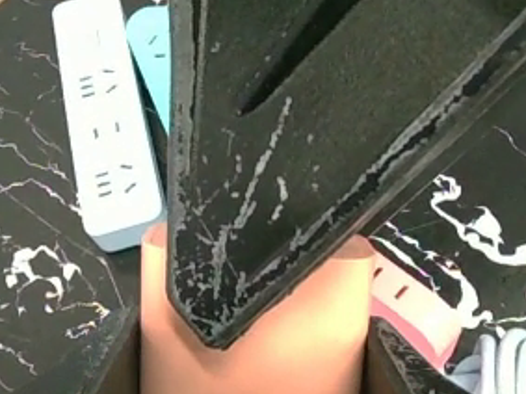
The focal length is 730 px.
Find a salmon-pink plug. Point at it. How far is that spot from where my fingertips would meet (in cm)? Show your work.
Where the fingertips would meet: at (257, 339), depth ≈ 14.9 cm
Salmon-pink plug: at (255, 368), depth ≈ 12.7 cm
Ahead = object depth - fingertip depth = 12.7 - 14.9 = -2.2 cm
Right of the fingertips ≈ 0.0 cm
Down from the fingertips ≈ 0.2 cm
Distance = sqrt(ahead^2 + right^2 + down^2) = sqrt((-2.2)^2 + 0.0^2 + 0.2^2) = 2.2 cm
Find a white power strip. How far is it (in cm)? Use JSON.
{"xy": [105, 118], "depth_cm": 41.7}
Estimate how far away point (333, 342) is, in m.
0.127
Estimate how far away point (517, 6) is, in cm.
8.7
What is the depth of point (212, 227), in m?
0.111
